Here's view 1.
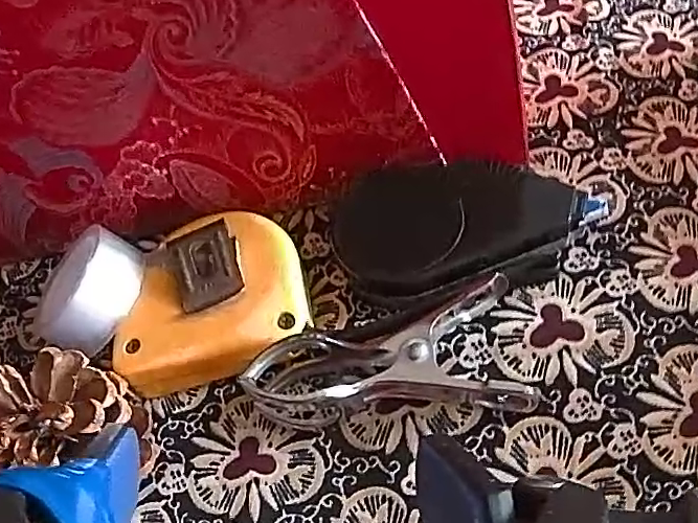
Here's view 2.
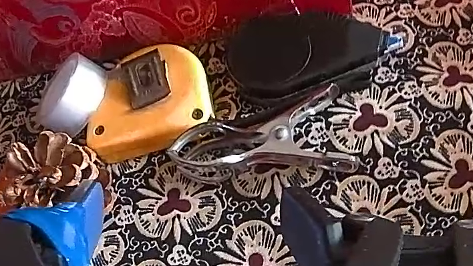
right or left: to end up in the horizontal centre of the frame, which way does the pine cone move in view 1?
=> right
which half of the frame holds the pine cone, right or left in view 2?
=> left
